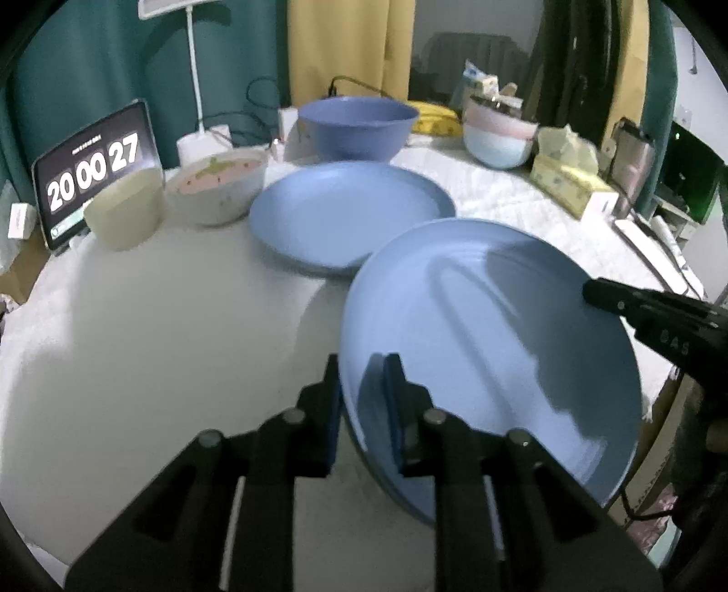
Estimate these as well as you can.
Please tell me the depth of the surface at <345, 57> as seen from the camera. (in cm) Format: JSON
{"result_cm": 34.9}
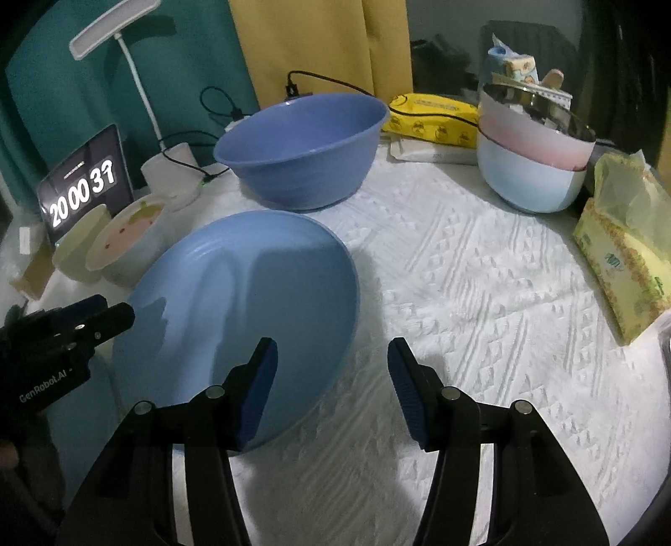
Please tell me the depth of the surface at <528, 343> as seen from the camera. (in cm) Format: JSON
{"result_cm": 12.2}
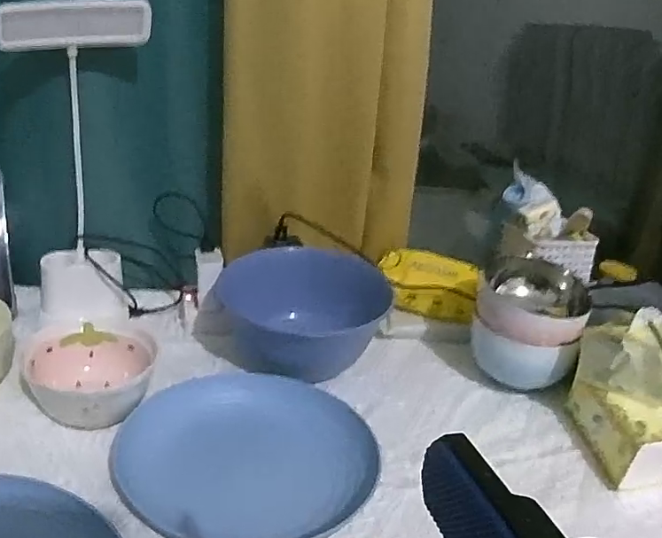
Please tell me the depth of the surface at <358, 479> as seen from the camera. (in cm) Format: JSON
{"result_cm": 38.0}
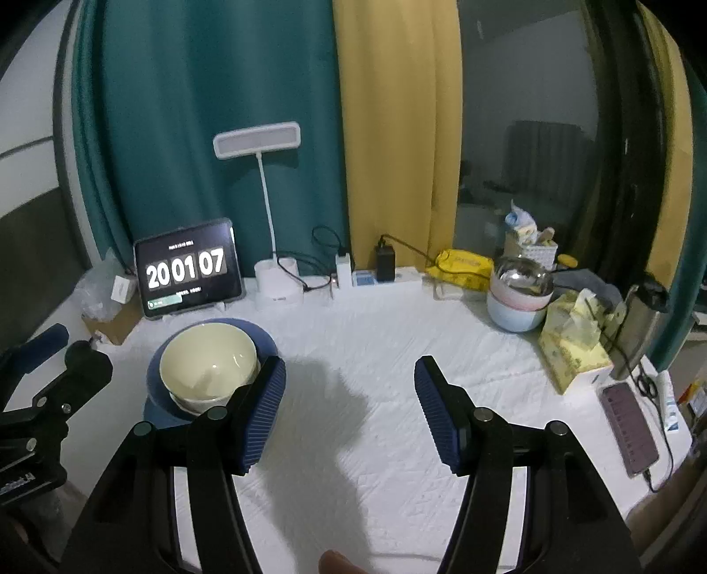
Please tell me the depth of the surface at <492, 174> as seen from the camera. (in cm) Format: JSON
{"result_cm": 69.8}
